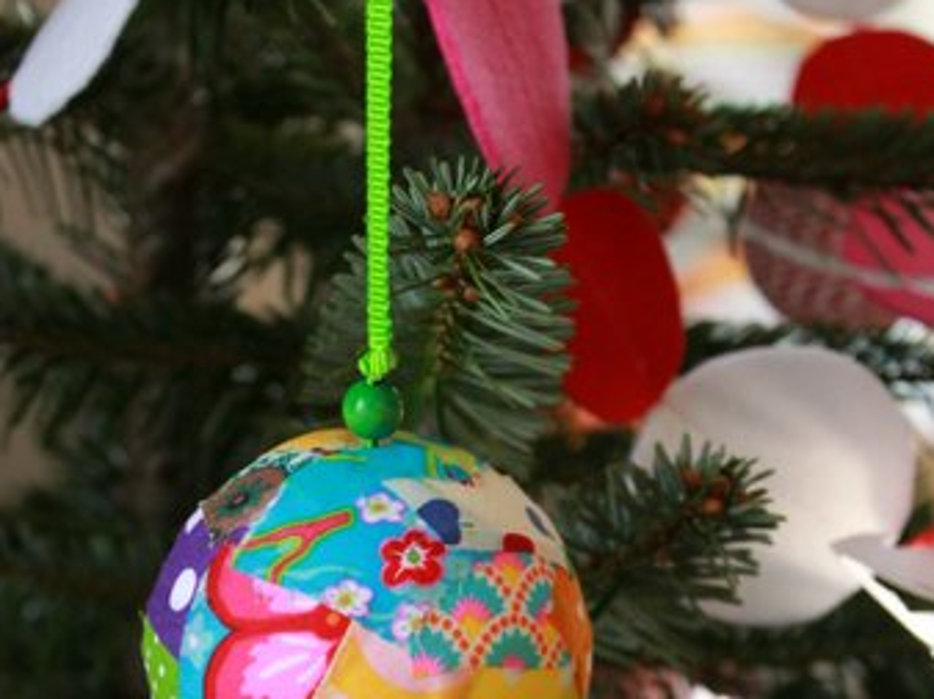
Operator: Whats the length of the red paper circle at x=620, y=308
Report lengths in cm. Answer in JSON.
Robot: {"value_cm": 4.7}
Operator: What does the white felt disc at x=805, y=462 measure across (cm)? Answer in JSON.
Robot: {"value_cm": 5.6}
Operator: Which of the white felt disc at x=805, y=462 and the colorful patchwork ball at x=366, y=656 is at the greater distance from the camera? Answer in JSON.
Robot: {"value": "white felt disc"}
